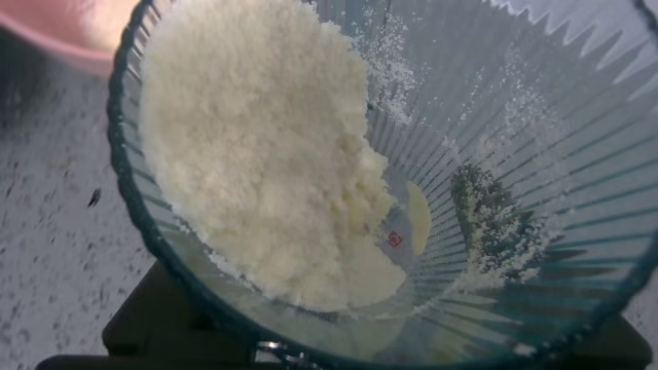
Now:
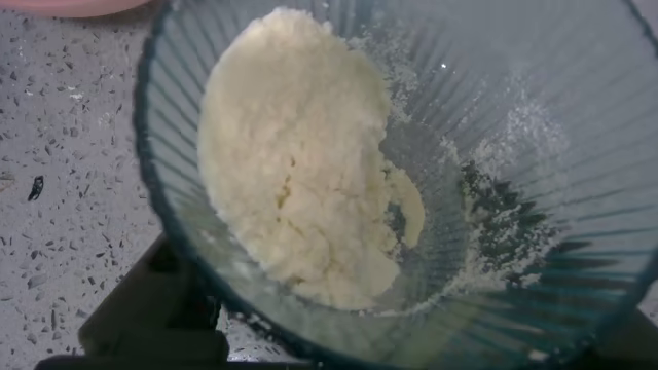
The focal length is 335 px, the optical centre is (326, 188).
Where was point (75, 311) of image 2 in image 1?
[118, 289]
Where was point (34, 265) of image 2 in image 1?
[89, 254]
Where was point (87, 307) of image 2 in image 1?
[127, 287]
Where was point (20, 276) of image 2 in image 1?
[78, 261]
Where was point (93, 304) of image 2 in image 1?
[131, 285]
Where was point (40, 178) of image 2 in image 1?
[98, 190]
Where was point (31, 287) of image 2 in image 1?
[86, 269]
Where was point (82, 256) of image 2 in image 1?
[125, 250]
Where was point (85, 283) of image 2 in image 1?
[126, 269]
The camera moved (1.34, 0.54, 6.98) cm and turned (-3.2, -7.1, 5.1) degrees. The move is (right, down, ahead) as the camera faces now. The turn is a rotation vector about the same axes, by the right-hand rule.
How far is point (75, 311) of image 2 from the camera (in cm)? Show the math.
Same point in image 1: (118, 289)
Lens distortion: small
With the camera's turn undone = (118, 289) rotated by (3.2, 7.1, -5.1) degrees = (182, 278)
Shift in x = 182 − 75 = 107 px
Pixels from centre = 182 − 326 = -144 px
Depth = (focal length × move right − pixels from centre × move ahead) ÷ shift = (335 × 1.34 − (-144) × 6.98) ÷ 107 = (448.9 − (-1005.12)) ÷ 107 = 1454.02 ÷ 107 = 13.6 cm
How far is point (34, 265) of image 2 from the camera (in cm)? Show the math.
Same point in image 1: (89, 254)
Lens distortion: small
With the camera's turn undone = (89, 254) rotated by (3.2, 7.1, -5.1) degrees = (154, 248)
Shift in x = 154 − 34 = 120 px
Pixels from centre = 154 − 326 = -172 px
Depth = (focal length × move right − pixels from centre × move ahead) ÷ shift = (335 × 1.34 − (-172) × 6.98) ÷ 120 = (448.9 − (-1200.56)) ÷ 120 = 1649.46 ÷ 120 = 13.7 cm
